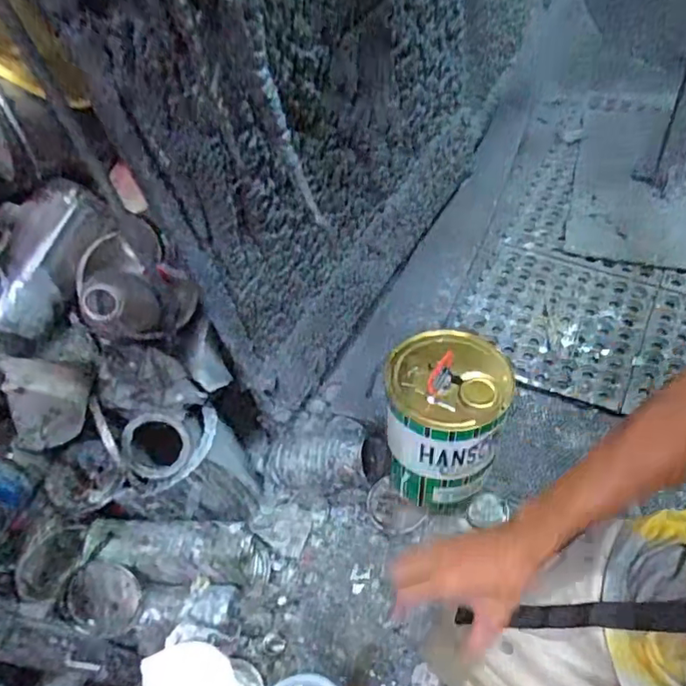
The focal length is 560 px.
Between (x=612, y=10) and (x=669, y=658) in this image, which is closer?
(x=669, y=658)

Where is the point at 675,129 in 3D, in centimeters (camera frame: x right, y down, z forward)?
(70.4, -44.5, 114.2)

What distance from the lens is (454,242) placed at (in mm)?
1075

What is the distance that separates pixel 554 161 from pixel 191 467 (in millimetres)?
957

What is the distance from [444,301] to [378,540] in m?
0.44

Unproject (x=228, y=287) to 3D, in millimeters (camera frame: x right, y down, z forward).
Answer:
(-121, -56, 689)

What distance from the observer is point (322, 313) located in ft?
2.80

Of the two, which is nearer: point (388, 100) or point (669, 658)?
point (669, 658)

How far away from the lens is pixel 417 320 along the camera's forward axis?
970 millimetres

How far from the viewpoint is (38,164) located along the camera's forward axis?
653 millimetres

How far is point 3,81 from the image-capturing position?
0.62 meters

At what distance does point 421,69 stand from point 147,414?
0.62 meters

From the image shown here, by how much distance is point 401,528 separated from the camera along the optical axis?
2.540 ft

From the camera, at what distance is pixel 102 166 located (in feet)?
2.19

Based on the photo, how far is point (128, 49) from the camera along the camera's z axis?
48.2 centimetres

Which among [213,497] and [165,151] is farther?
[213,497]

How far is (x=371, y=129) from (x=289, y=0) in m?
0.26

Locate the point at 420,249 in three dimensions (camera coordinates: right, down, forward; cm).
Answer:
(15.1, -16.3, 104.6)

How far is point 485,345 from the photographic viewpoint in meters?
0.73

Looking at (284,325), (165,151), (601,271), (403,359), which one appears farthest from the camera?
(601,271)

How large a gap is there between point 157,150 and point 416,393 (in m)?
0.35

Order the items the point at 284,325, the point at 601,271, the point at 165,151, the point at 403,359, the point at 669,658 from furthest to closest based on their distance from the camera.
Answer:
the point at 601,271, the point at 284,325, the point at 403,359, the point at 165,151, the point at 669,658

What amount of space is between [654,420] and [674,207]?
82.6 cm
